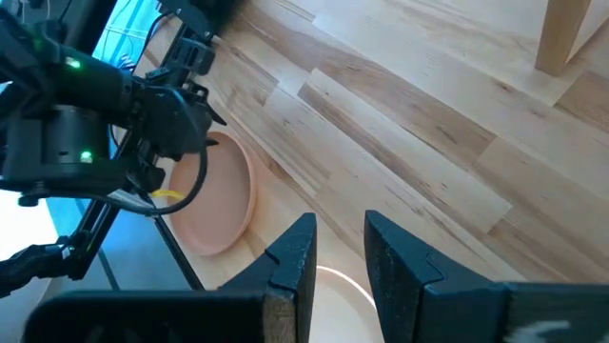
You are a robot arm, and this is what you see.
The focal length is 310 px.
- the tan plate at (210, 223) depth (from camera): 48.2 cm
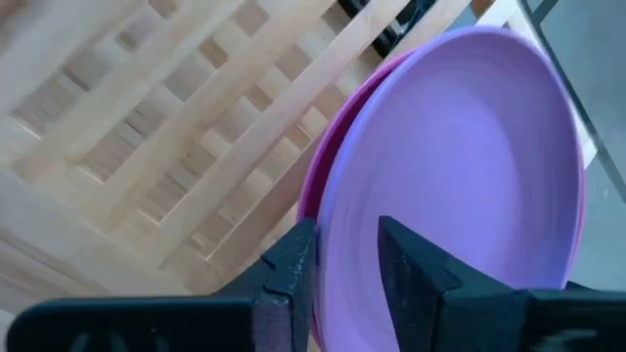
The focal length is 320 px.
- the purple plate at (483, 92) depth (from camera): 16.4 cm
